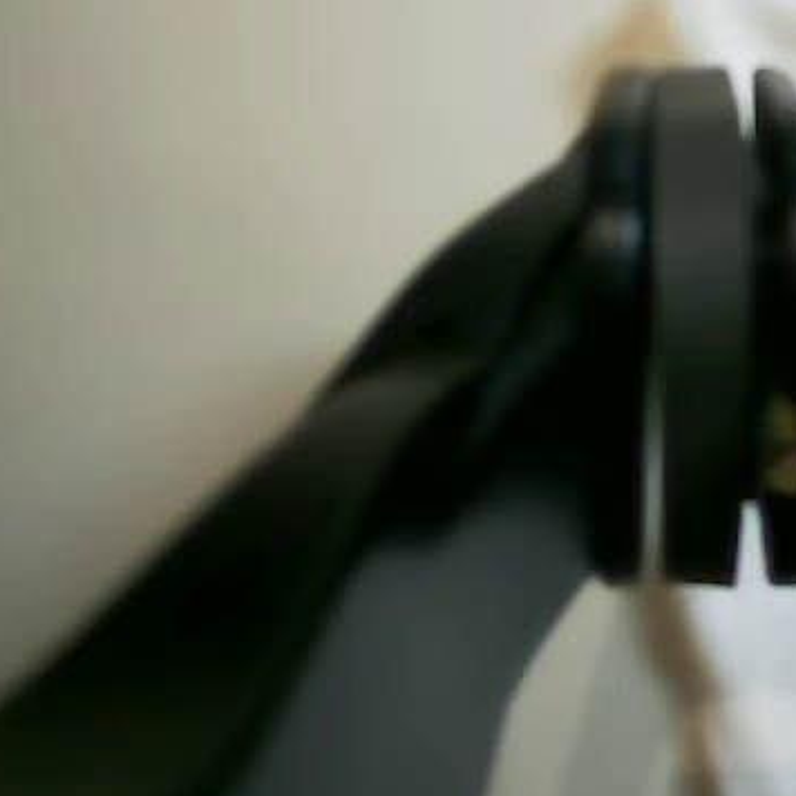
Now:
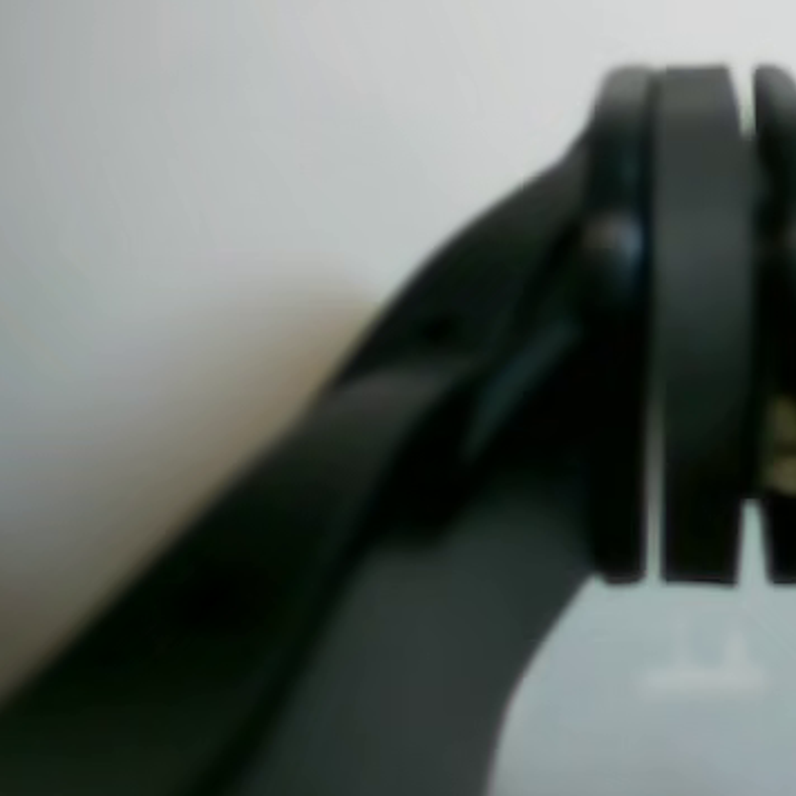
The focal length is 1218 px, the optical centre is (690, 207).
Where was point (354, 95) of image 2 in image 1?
[181, 276]
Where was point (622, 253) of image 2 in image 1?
on the gripper
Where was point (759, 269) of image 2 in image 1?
on the gripper
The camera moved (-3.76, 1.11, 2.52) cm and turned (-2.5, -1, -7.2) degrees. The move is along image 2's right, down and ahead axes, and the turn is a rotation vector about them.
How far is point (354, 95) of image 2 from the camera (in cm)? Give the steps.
Same point in image 1: (181, 276)
Lens distortion: small
With the camera's turn undone = (181, 276) rotated by (2.5, 1, 7.2) degrees = (205, 160)
Disparity in x = 205 - 354 = -149 px
Pixels from centre = 205 - 690 = -485 px
Depth = (focal length * move right - pixels from centre * move ahead) / disparity = (1218 * (-3.76) - (-485) * 2.52) / (-149) = (-4579.68 - (-1222.2)) / (-149) = -3357.48 / (-149) = 22.5 cm
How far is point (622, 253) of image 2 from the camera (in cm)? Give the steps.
Same point in image 1: it moves with the camera, so can't triangulate
Estimated depth ~ 9.6 cm
